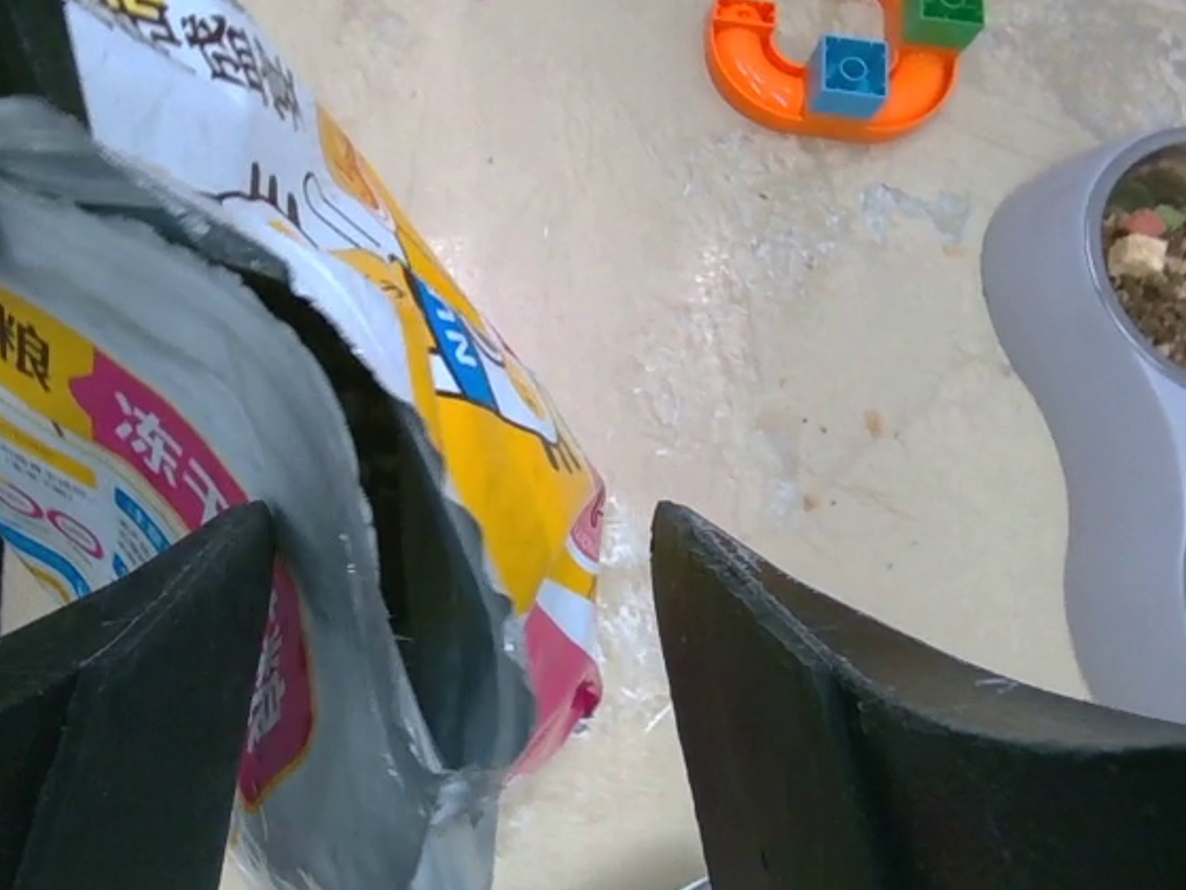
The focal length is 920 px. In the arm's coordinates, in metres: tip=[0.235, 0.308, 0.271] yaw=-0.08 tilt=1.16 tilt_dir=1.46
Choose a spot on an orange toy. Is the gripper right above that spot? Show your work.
Orange toy: pixel (759, 81)
Where the gripper would land: (456, 576)
Error right in the picture ≈ 0.163 m
Error up in the picture ≈ 0.285 m
Picture right, in the arm's axes = (cos(yaw), sin(yaw)) = (cos(-0.08), sin(-0.08)) = (0.997, -0.080)
Picture up, in the arm's axes = (-sin(yaw), cos(yaw)) = (0.080, 0.997)
Move = error right × picture right + error up × picture up = 0.163 × (0.997, -0.080) + 0.285 × (0.080, 0.997) = (0.185, 0.271) m
Target = tip + move = (0.235, 0.308) + (0.185, 0.271) = (0.420, 0.579) m
Distance to move = √(0.185² + 0.271²) = 0.328 m
Lined up (within 0.02 m)? 0.328 ≥ 0.02, so no
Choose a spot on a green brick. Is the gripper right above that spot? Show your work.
Green brick: pixel (947, 9)
Where the gripper would land: (456, 576)
Error right in the picture ≈ 0.250 m
Error up in the picture ≈ 0.310 m
Picture right, in the arm's axes = (cos(yaw), sin(yaw)) = (cos(-0.08), sin(-0.08)) = (0.997, -0.080)
Picture up, in the arm's axes = (-sin(yaw), cos(yaw)) = (0.080, 0.997)
Move = error right × picture right + error up × picture up = 0.250 × (0.997, -0.080) + 0.310 × (0.080, 0.997) = (0.274, 0.289) m
Target = tip + move = (0.235, 0.308) + (0.274, 0.289) = (0.509, 0.597) m
Distance to move = √(0.274² + 0.289²) = 0.398 m
Lined up (within 0.02 m)? 0.398 ≥ 0.02, so no
